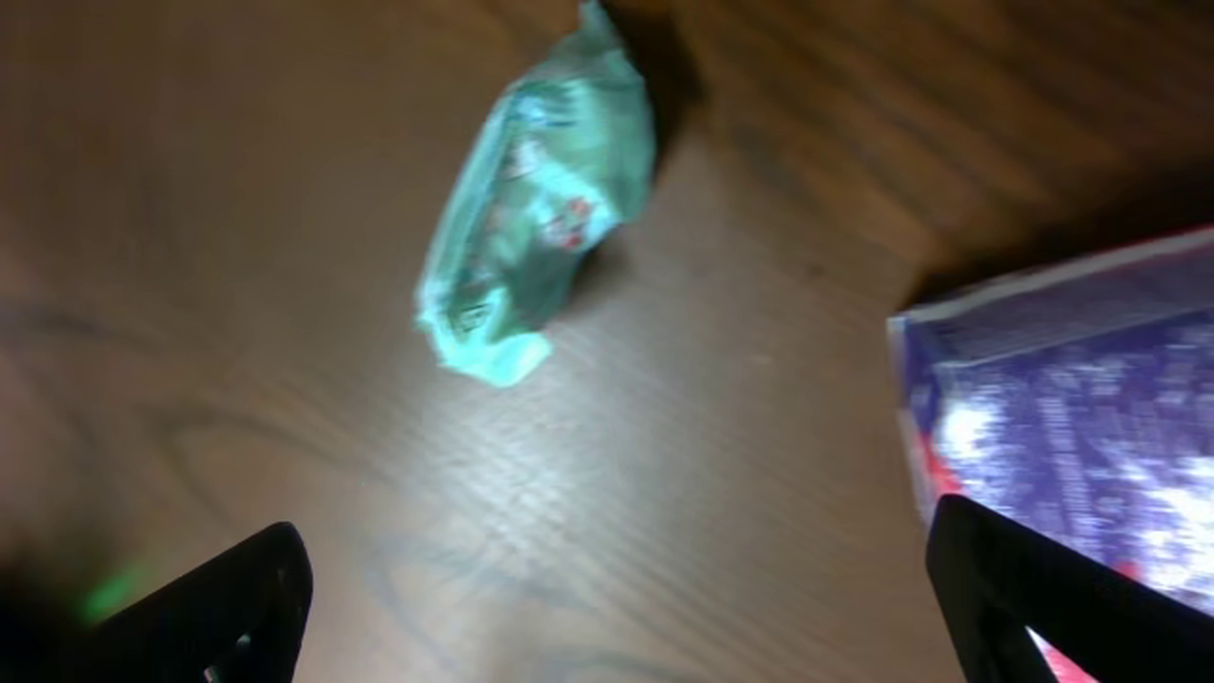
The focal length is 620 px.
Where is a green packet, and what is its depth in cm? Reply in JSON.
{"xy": [558, 167], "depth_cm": 16.3}
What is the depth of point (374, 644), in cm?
28.9
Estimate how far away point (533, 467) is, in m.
0.246
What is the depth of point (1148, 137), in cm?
17.5
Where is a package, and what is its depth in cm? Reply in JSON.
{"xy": [1055, 363], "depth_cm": 14.8}
